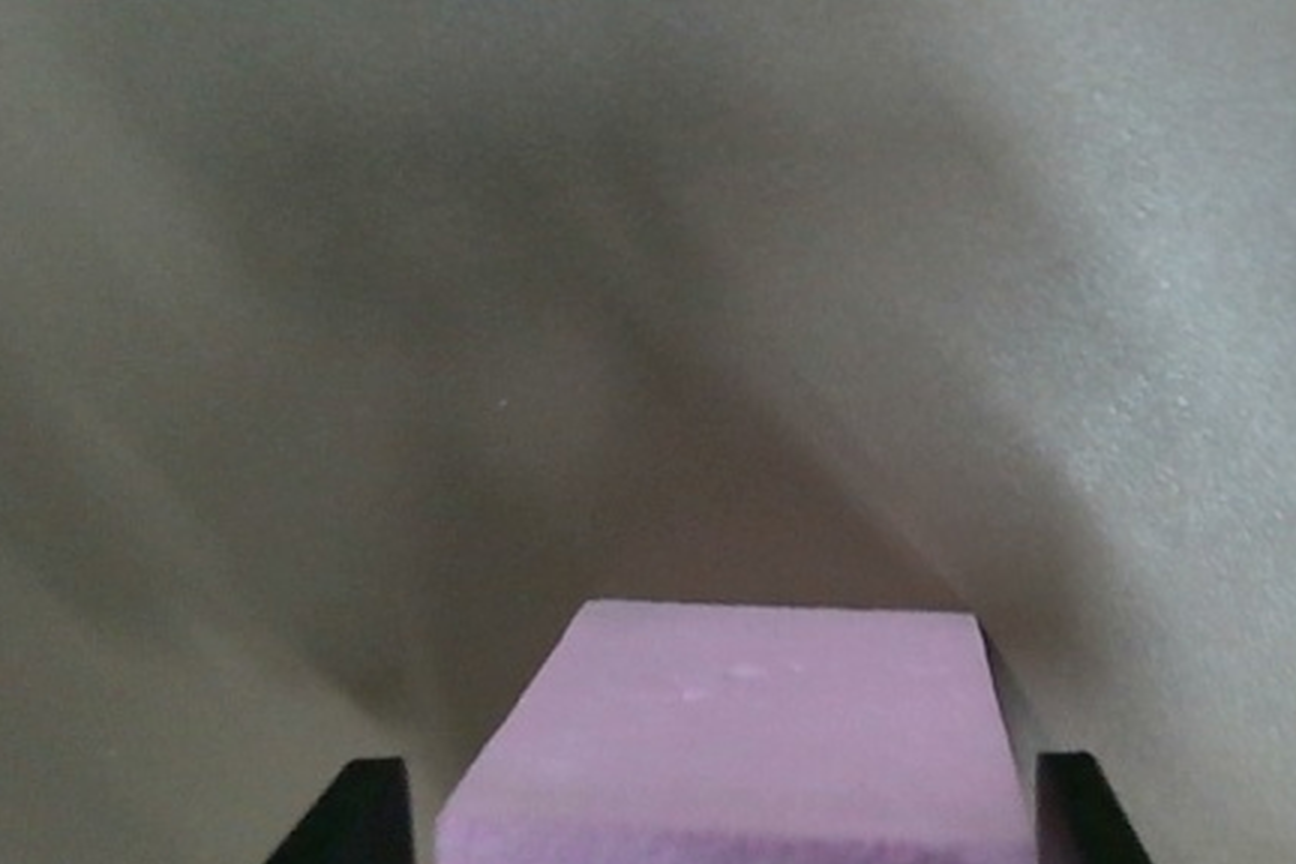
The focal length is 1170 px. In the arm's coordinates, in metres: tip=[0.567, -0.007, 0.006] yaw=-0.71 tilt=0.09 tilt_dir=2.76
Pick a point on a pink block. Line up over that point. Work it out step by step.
Pink block: pixel (739, 832)
Going straight down, the gripper lands at: (725, 778)
Error right in the picture ~ 0.010 m
Error up in the picture ~ 0.023 m, ignoring height (the point only appears below the landing spot because of the viewpoint)
Picture right, in the arm's axes = (cos(yaw), sin(yaw)) = (cos(-0.71), sin(-0.71)) = (0.758, -0.652)
Picture up, in the arm's axes = (-sin(yaw), cos(yaw)) = (0.652, 0.758)
Move = error right * picture right + error up * picture up = 0.010 * (0.758, -0.652) + 0.023 * (0.652, 0.758) = (0.023, 0.011) m
Target = tip + move = (0.567, -0.007) + (0.023, 0.011) = (0.590, 0.004) m
Length of the move = sqrt(0.023**2 + 0.011**2) = 0.025 m
Lined up already (within 0.02 m)? 0.025 >= 0.02, so no
